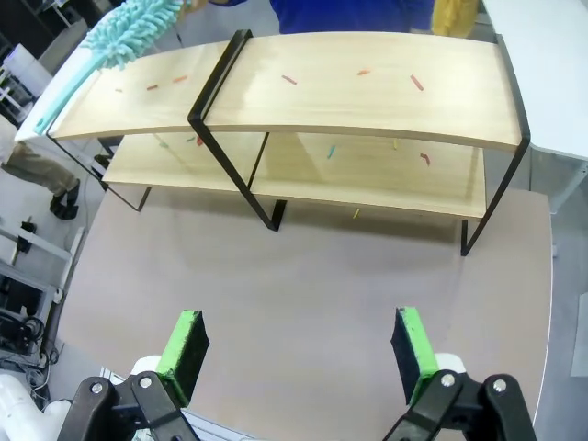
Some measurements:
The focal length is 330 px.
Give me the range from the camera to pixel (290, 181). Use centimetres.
56.3
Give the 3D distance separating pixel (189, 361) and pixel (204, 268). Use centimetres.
63.4
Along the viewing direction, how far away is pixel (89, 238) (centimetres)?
85.9
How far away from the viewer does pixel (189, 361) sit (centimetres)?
11.0
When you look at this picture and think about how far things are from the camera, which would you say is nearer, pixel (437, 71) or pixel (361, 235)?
pixel (437, 71)
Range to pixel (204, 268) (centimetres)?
72.1
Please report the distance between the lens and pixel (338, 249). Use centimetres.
66.2
